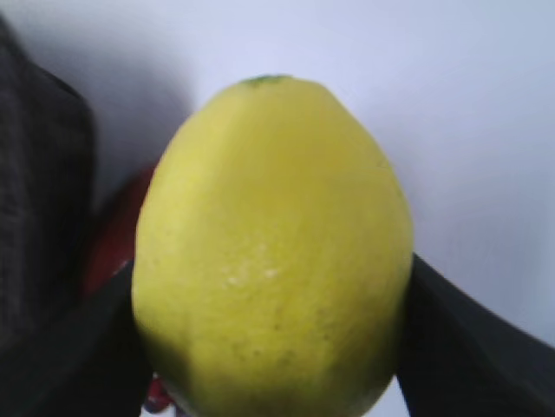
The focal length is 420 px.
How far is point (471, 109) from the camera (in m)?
0.21
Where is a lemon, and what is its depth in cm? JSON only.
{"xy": [273, 252], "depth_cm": 7.2}
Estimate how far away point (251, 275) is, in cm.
7.2
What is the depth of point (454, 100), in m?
0.21
